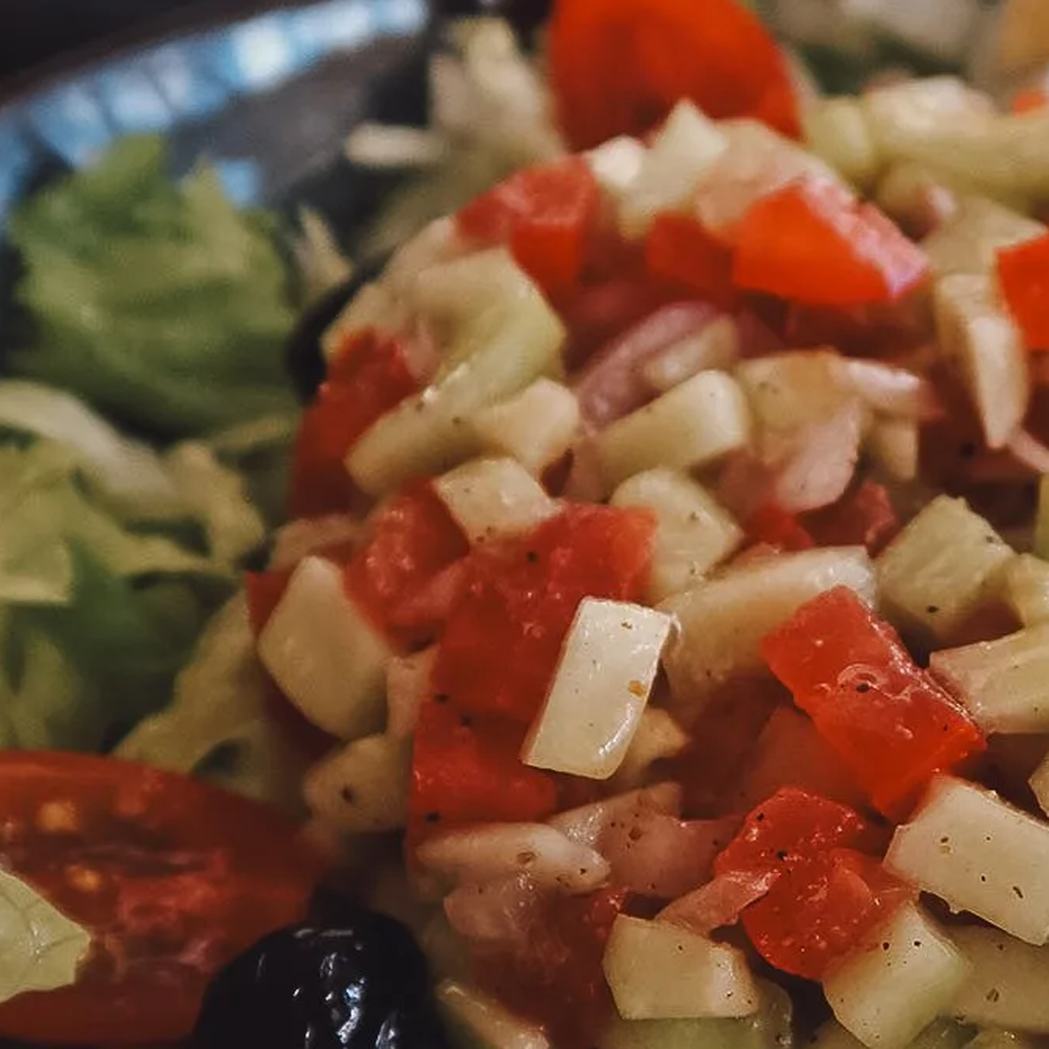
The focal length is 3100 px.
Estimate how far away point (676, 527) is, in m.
0.25
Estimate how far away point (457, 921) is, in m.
0.24
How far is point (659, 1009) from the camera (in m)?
0.23
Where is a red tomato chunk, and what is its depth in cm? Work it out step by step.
Position in the image: (869, 700)
Endpoints: (794, 615), (938, 775)
Span in pixels = √((938 − 794)² + (775 − 615)²) = 215 px
Actual span ≈ 1.7 cm
Depth = focal length × actual span ÷ span in pixels = 3100 × 1.7 ÷ 215 = 24.5 cm
